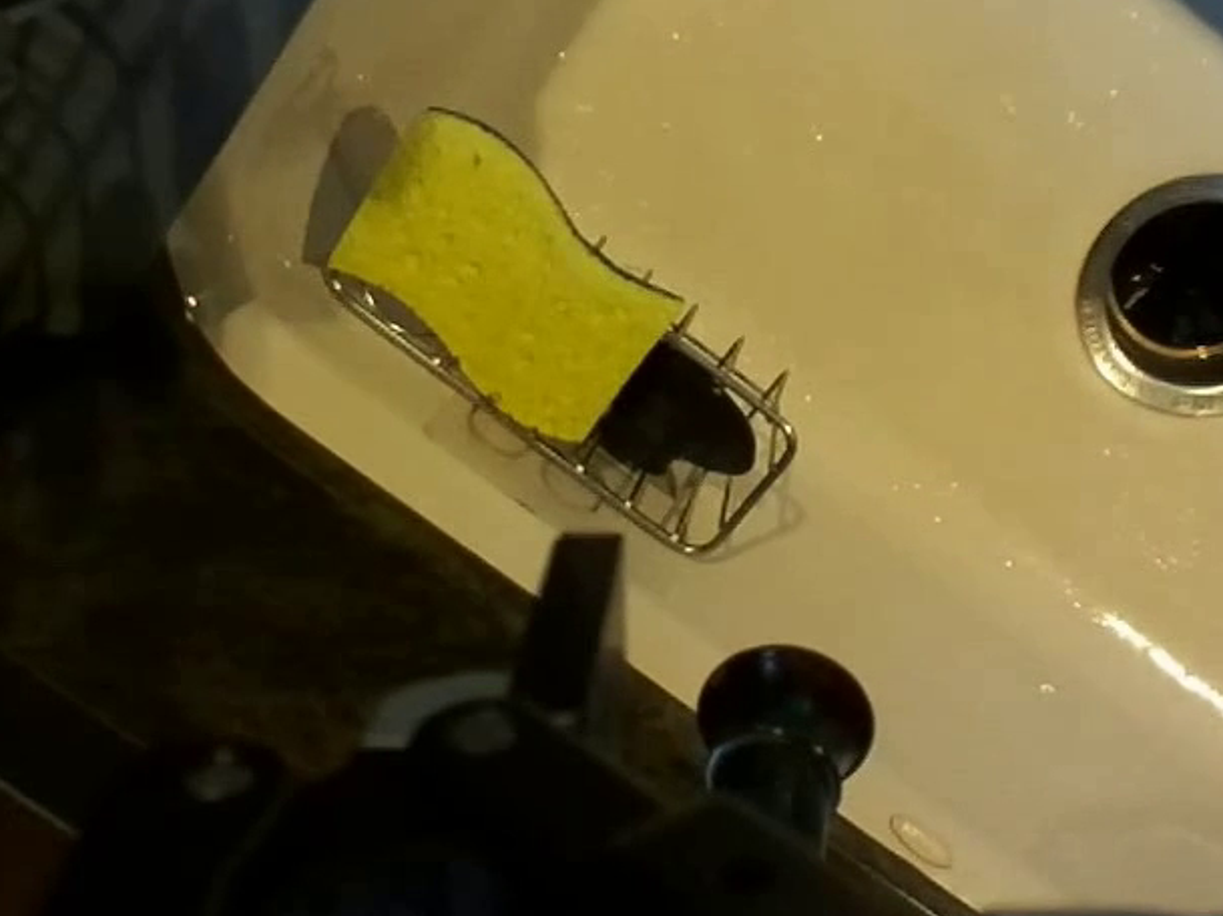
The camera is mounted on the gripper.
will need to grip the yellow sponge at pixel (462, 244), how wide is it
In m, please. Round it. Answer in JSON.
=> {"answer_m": 0.07}
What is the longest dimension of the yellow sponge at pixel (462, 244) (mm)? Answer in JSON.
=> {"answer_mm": 114}
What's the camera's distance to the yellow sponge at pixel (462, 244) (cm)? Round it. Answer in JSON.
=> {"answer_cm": 53}
